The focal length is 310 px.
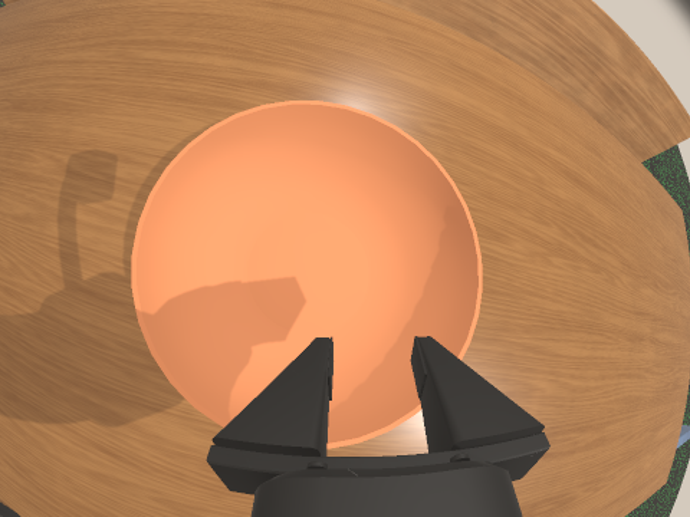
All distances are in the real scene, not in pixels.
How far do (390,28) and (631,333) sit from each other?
18.22 inches

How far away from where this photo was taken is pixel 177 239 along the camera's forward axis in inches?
6.04

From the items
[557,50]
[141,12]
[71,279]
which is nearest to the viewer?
[71,279]

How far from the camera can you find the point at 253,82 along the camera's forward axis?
210 mm

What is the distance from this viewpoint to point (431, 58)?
0.260 meters

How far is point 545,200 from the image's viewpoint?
0.254 metres

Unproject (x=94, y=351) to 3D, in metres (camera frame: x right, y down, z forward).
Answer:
(-0.165, 0.061, 0.148)

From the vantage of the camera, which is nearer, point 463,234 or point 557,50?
point 463,234

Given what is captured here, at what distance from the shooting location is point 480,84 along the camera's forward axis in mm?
269

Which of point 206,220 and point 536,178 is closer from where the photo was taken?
point 206,220

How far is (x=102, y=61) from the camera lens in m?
0.185

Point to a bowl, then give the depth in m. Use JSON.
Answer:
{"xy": [305, 262], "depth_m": 0.188}

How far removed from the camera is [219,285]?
0.559 ft

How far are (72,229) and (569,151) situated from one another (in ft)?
1.624

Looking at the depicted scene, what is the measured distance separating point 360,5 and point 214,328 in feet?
1.143

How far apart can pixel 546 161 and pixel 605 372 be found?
0.243 m

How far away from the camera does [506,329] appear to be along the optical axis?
21.5 cm

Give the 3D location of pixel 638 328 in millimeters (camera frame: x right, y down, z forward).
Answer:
(388, 92, 265)
